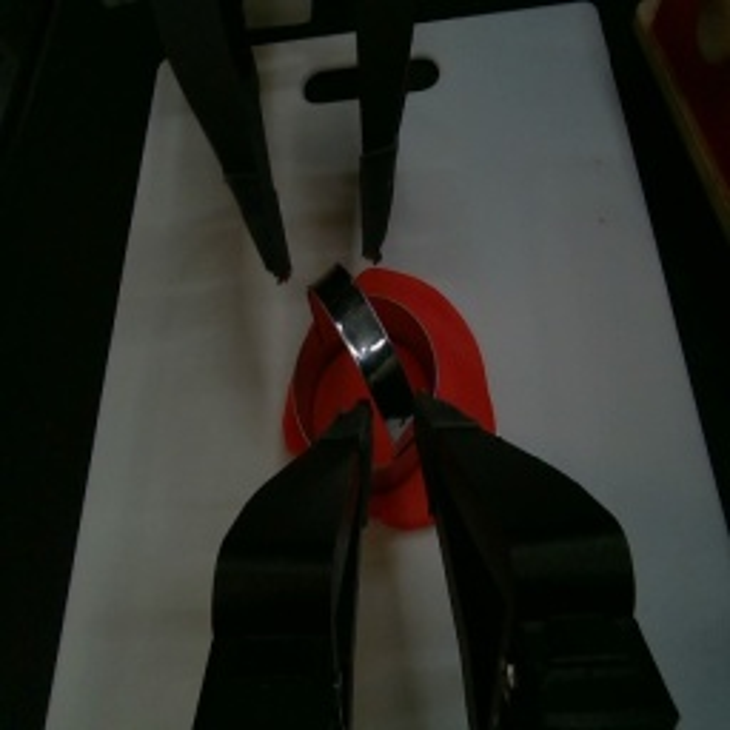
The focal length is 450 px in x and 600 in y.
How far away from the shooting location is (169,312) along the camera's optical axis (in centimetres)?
22.9

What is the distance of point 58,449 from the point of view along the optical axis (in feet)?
0.69

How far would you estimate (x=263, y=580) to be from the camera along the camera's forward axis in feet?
0.23

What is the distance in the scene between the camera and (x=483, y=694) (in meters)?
0.10

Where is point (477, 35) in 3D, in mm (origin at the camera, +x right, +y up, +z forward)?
(68, 150, 269)

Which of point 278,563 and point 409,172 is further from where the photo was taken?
point 409,172

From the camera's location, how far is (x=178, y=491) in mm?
199

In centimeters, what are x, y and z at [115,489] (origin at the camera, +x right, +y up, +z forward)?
(-11.4, -4.2, 20.2)

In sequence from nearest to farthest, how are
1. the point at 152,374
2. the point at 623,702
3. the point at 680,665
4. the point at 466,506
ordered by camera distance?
the point at 623,702 < the point at 466,506 < the point at 680,665 < the point at 152,374

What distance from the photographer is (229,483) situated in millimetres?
197

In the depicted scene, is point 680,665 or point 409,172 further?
point 409,172

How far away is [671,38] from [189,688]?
0.33 m

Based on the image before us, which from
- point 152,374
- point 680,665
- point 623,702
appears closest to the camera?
point 623,702

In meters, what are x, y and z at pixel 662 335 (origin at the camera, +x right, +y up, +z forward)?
(0.135, 0.010, 0.200)

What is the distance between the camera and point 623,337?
0.661ft

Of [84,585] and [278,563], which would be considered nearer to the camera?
[278,563]

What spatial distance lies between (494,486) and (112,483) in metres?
0.18

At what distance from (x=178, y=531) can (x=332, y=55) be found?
0.730ft

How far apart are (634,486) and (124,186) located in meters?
0.29

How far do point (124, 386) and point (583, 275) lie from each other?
0.23 m

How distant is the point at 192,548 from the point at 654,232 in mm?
243

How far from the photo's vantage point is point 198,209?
248mm

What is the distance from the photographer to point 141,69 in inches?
11.33
